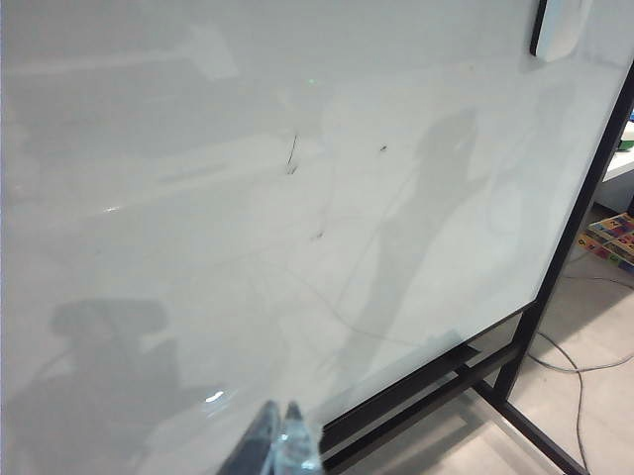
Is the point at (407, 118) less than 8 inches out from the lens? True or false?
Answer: False
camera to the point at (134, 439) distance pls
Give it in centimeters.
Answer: 48.4 centimeters
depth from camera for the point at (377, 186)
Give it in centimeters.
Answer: 52.3 centimeters
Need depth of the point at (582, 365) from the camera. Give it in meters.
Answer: 1.462 meters
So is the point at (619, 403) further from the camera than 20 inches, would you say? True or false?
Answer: True
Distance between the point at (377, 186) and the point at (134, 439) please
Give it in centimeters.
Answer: 38.6 centimeters
